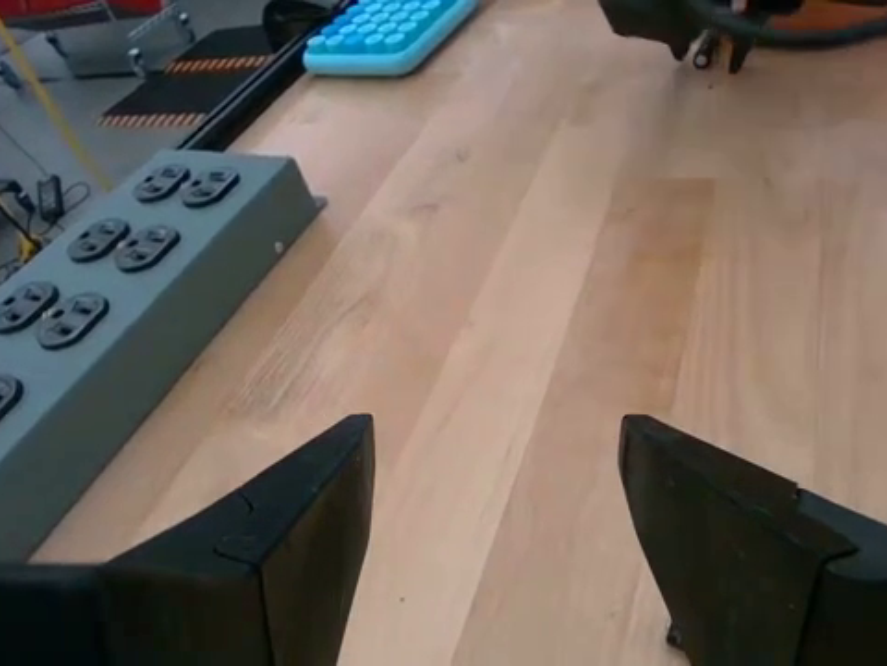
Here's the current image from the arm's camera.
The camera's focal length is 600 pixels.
### As seen from the wrist camera, should the blue calculator be pushed left or right so that it lines up with the gripper?
A: left B: right
B: right

### As seen in this image, should the gripper go up or down to move away from the blue calculator?
A: up B: down
B: down

